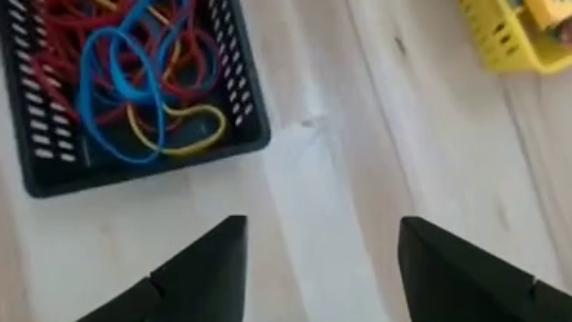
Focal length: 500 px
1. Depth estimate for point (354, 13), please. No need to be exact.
roughly 31 centimetres
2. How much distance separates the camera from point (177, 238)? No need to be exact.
roughly 28 centimetres
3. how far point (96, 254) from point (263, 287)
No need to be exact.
roughly 9 centimetres
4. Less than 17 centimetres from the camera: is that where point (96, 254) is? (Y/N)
N
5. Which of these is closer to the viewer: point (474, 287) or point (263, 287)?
point (474, 287)
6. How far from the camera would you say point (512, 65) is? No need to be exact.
roughly 28 centimetres
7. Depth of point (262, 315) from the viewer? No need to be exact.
roughly 28 centimetres
